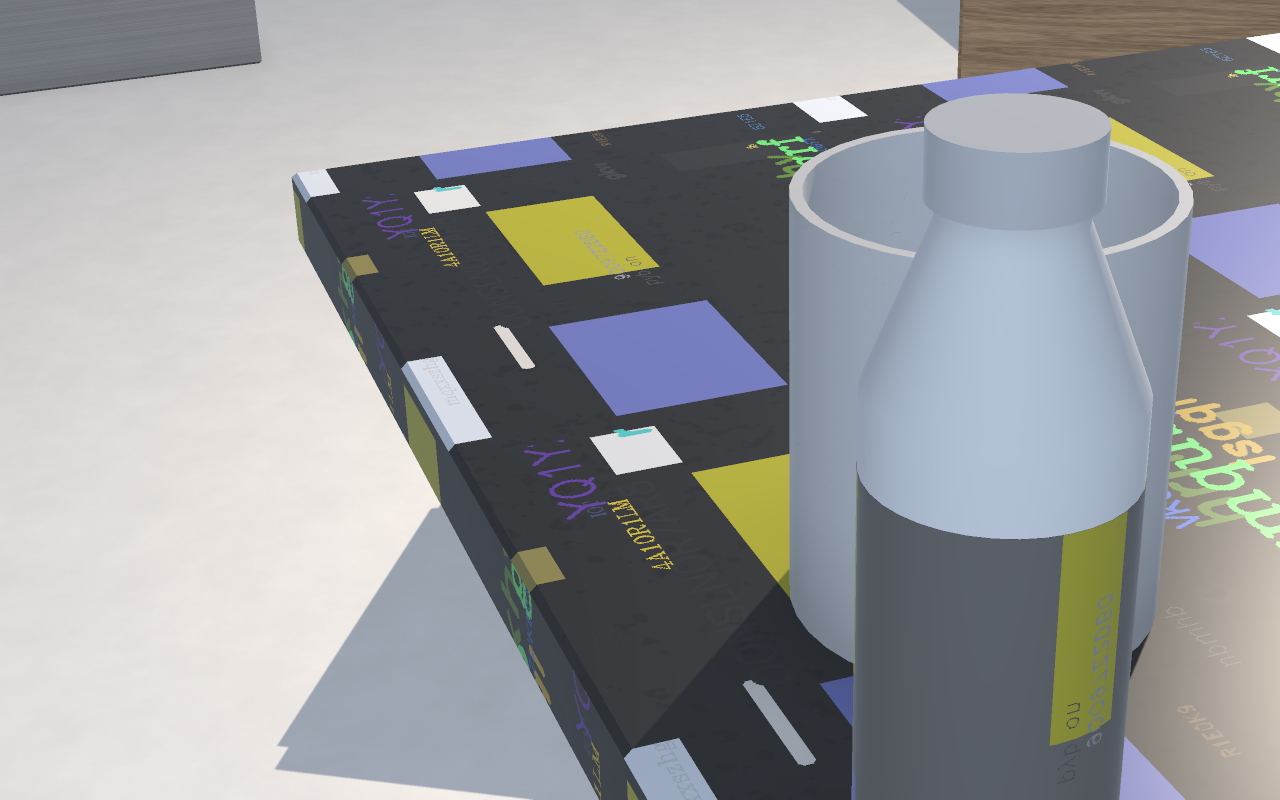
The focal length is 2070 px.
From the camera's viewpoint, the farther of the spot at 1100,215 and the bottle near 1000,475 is the spot at 1100,215.
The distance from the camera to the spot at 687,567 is 51.9 centimeters.
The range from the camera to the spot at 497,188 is 76.9 centimeters.
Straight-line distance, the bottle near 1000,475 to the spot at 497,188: 45.6 centimeters.
